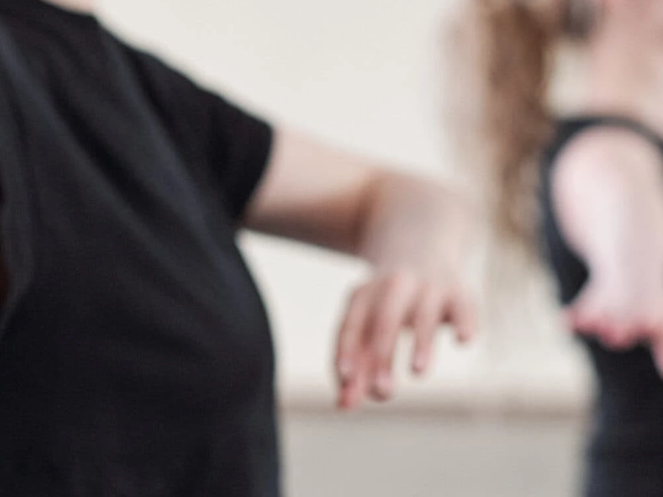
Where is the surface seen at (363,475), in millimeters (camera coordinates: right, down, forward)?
(113, 814, 7200)

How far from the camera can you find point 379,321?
1280 mm

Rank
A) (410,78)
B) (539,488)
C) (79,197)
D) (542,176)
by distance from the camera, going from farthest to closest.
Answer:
1. (410,78)
2. (539,488)
3. (542,176)
4. (79,197)

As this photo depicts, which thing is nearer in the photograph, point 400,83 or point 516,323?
point 516,323

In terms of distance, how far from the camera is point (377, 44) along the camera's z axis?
8.64 meters

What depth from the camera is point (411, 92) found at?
340 inches

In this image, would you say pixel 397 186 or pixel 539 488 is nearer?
pixel 397 186

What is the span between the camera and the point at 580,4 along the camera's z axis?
2.47 meters

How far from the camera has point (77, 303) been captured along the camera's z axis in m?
1.17

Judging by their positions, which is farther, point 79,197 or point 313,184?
point 313,184

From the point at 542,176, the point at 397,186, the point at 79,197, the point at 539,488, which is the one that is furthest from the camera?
the point at 539,488

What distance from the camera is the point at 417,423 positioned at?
851 centimetres

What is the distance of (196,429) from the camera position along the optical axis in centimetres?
124

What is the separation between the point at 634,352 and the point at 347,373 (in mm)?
1081

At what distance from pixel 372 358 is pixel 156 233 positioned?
157mm

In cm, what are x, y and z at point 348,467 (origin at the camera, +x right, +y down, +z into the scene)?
(6, 80, 735)

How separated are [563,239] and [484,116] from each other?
0.26 metres

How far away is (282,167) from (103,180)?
0.25 meters

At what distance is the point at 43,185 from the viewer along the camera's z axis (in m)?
1.17

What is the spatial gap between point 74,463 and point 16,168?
7.4 inches

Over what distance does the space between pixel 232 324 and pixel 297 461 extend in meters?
6.28

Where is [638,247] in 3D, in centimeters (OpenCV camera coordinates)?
(31, 0, 205)

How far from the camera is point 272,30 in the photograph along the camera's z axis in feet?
28.5
